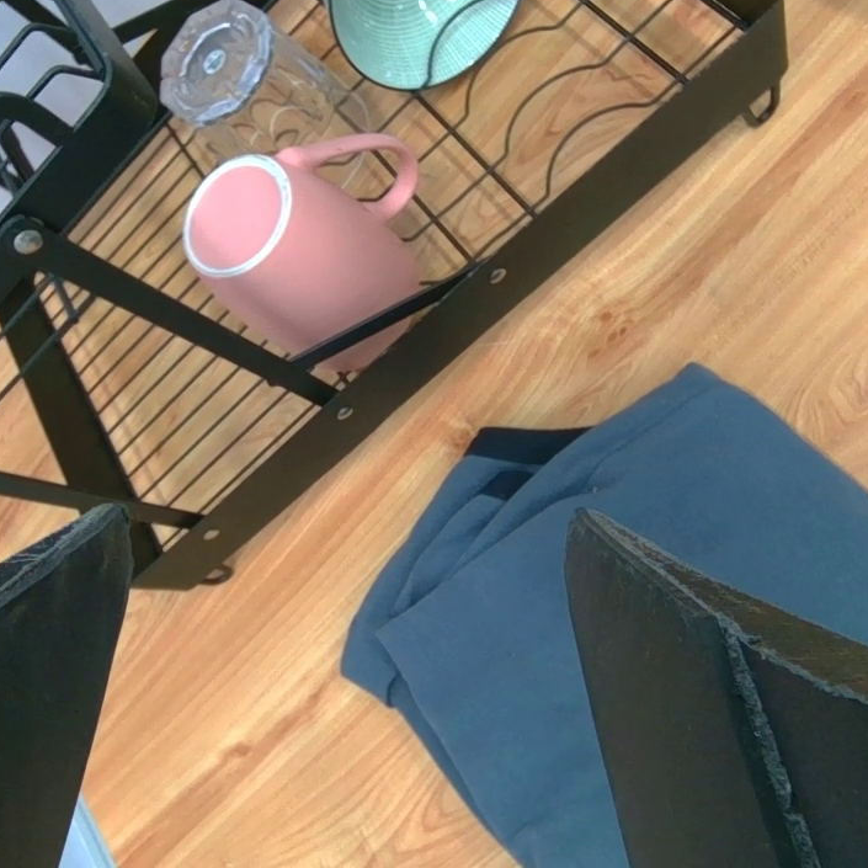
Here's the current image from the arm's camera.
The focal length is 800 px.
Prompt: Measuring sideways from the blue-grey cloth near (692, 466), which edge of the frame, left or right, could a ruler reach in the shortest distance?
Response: right

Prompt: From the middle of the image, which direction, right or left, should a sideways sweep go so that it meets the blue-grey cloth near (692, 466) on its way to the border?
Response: right

